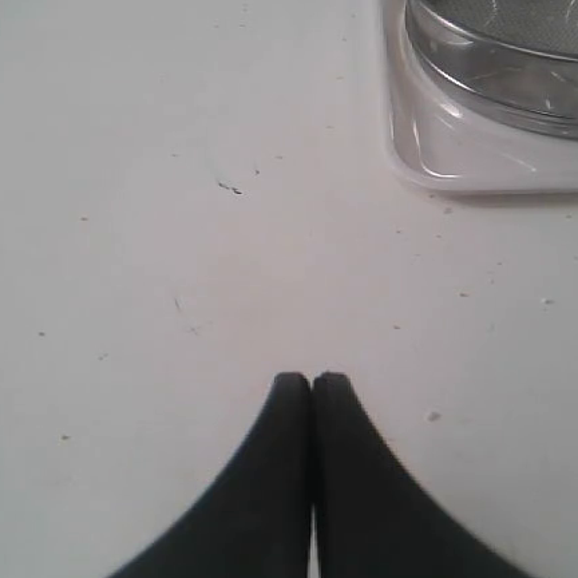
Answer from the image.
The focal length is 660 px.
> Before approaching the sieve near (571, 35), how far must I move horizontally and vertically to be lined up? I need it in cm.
right: 15.2cm, then up: 5.1cm
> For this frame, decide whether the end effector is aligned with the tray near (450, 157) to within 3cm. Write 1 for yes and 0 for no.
0
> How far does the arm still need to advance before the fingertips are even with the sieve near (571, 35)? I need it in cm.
29.6cm
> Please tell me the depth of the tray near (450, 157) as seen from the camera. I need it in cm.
31.9cm
